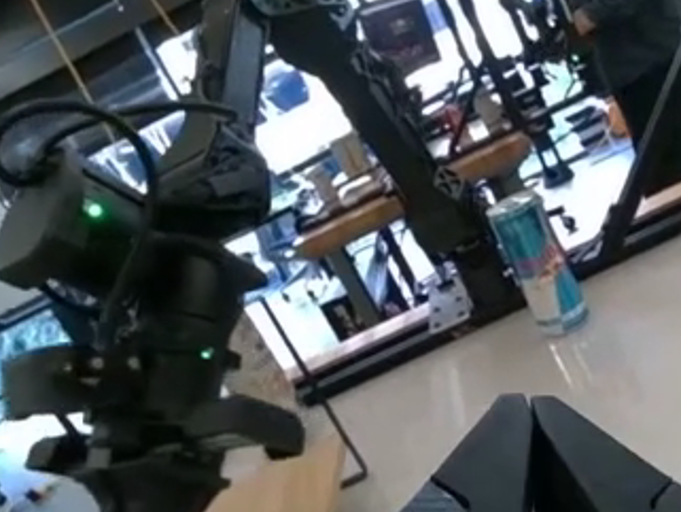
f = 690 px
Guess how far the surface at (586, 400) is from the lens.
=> Maybe 0.516 m.
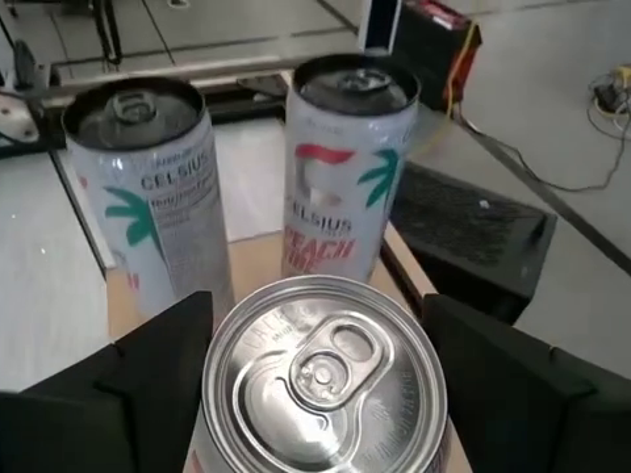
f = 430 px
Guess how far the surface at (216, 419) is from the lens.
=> Maybe 0.083 m.
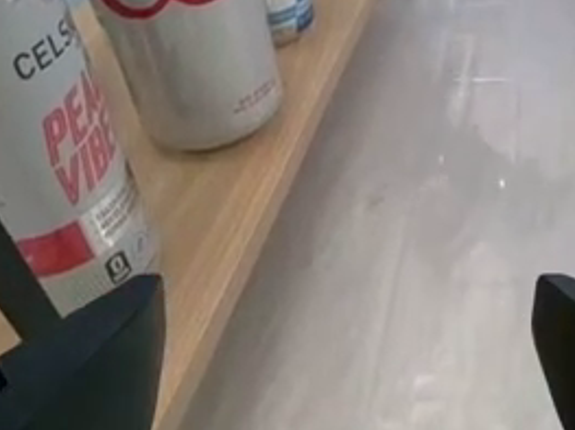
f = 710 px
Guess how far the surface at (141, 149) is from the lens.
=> Maybe 0.320 m.
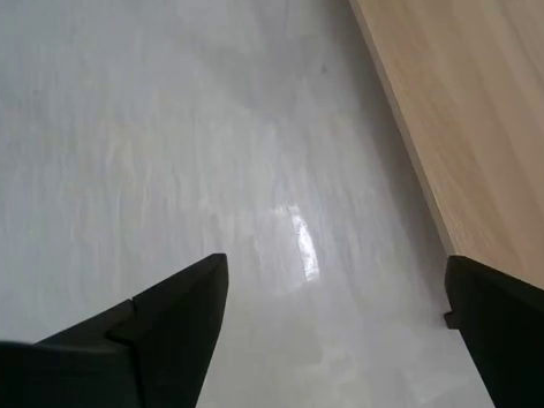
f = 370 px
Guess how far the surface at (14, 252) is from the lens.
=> Maybe 0.275 m.
